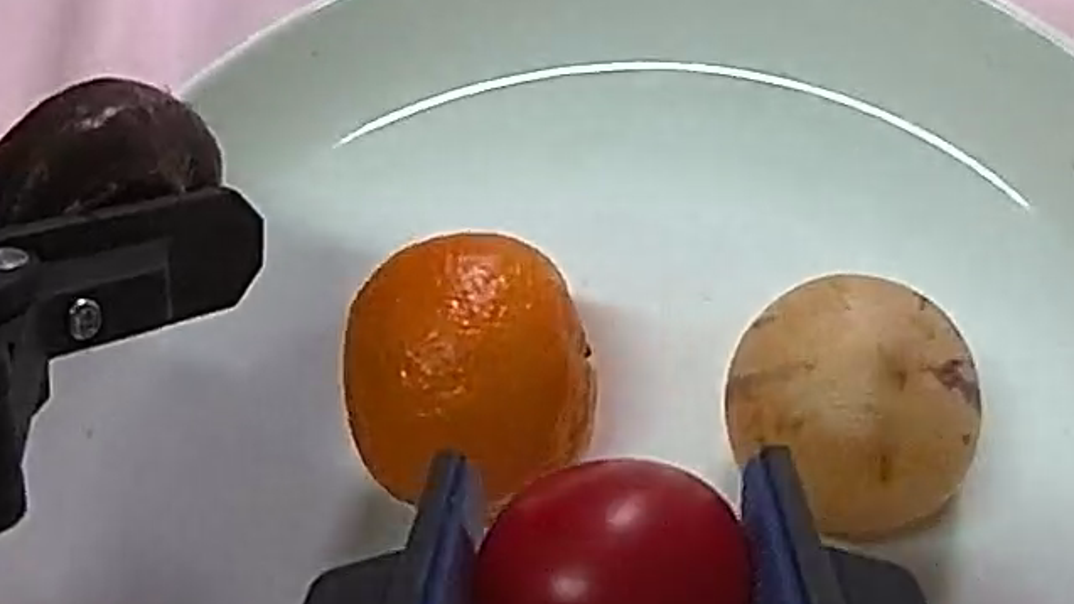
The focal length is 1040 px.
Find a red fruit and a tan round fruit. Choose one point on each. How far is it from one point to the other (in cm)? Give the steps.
Red fruit: pixel (612, 586), depth ≈ 10.1 cm
Tan round fruit: pixel (853, 409), depth ≈ 14.9 cm
Difference across the image ≈ 3.6 cm
Depth difference = 14.9 − 10.1 = 4.8 cm
Total distance = √(difference across the image² + depth difference²) = √(3.6² + 4.8²) = 6.0 cm
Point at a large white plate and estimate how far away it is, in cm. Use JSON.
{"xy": [719, 63], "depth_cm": 21.4}
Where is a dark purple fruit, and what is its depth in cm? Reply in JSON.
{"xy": [103, 156], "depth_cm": 13.7}
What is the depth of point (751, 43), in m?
0.212
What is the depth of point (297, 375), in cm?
20.1
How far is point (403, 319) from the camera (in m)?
0.158
